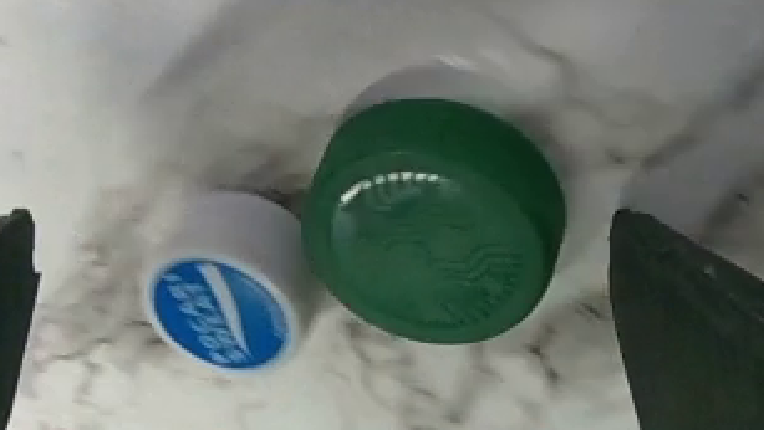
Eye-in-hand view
Prompt: is a 6.5 centimetres opening between the fingers too small for the blue-white cap at (232, 297)? True or false?
Response: false

Prompt: To place the green cap at (436, 205) at the blue-white cap at (232, 297), which direction across the image would it travel, left or right?
Response: left

Prompt: Which way, up or down in the image, would the blue-white cap at (232, 297) have to slide to end up at the green cap at (436, 205)?
Response: up

Prompt: Would the gripper, opening to 8 centimetres, be wide enough for the green cap at (436, 205)? True or false?
Response: true

